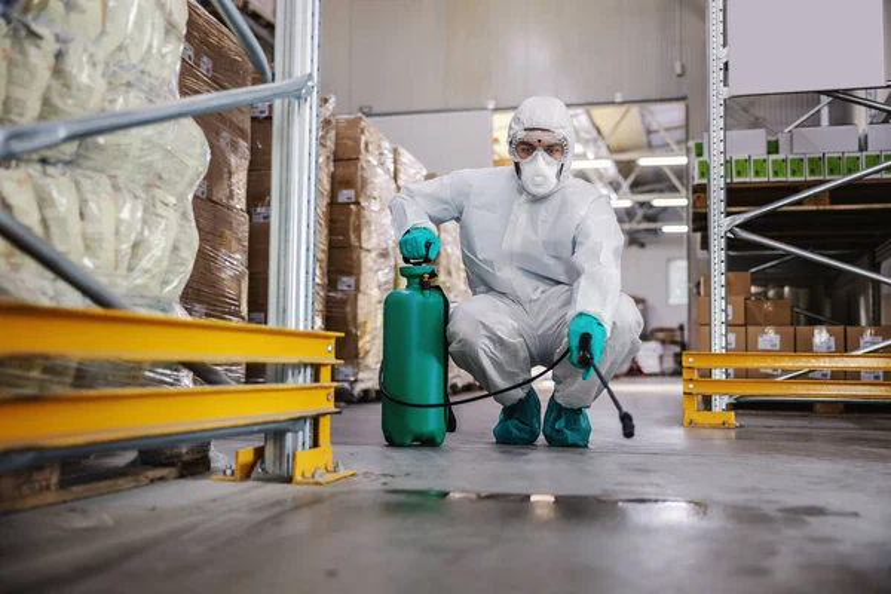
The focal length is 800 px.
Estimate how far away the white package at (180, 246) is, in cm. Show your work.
Opposite edges: (192, 203), (168, 300)
Real size ~ 31.9 cm
Size in pixels = sqrt((192 - 168)**2 + (300 - 203)**2) = 100 px
Distance = focal length * real size / size in pixels = 800 * 31.9 / 100 = 255.2 cm
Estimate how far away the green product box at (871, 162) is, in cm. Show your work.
Opposite edges: (872, 152), (872, 177)
Real size ~ 18.5 cm
Size in pixels = 177 - 152 = 25 px
Distance = focal length * real size / size in pixels = 800 * 18.5 / 25 = 592.0 cm
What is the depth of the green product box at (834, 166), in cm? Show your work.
Opposite edges: (833, 153), (833, 178)
Real size ~ 17.7 cm
Size in pixels = 178 - 153 = 25 px
Distance = focal length * real size / size in pixels = 800 * 17.7 / 25 = 566.4 cm
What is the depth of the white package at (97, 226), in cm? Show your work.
Opposite edges: (92, 172), (106, 284)
Real size ~ 30.2 cm
Size in pixels = sqrt((106 - 92)**2 + (284 - 172)**2) = 113 px
Distance = focal length * real size / size in pixels = 800 * 30.2 / 113 = 213.8 cm
